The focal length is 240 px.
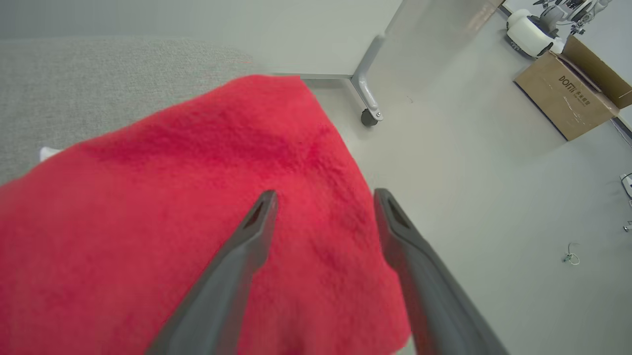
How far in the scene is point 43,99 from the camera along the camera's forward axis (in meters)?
0.18

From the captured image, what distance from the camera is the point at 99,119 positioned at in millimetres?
186

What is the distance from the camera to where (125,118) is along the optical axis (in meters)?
0.19

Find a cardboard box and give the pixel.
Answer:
(568, 98)

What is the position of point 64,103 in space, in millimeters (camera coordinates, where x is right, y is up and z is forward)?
(-197, 58, 182)

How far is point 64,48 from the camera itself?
0.21 m

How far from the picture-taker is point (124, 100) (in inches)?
8.02

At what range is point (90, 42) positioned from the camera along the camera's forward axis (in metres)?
0.23

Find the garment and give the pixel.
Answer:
[173, 222]

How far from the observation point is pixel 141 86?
8.63 inches

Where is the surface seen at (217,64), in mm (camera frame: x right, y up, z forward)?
(-114, 133, 284)

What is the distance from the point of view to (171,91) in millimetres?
229

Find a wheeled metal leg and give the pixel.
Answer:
(368, 93)
